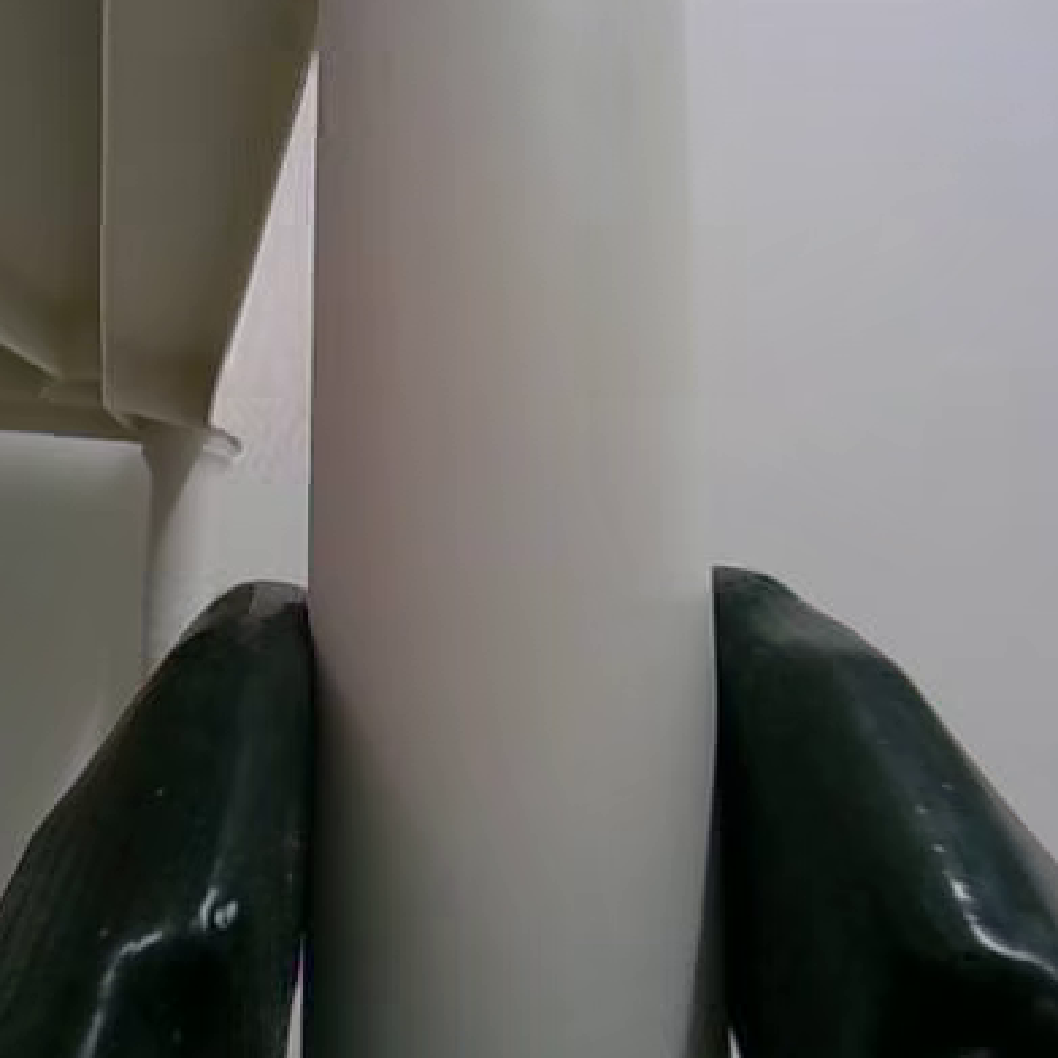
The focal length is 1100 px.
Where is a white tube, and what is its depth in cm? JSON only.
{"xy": [504, 1021], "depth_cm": 6.9}
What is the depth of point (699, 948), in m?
0.072
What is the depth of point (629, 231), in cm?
7.9
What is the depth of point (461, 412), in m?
0.075
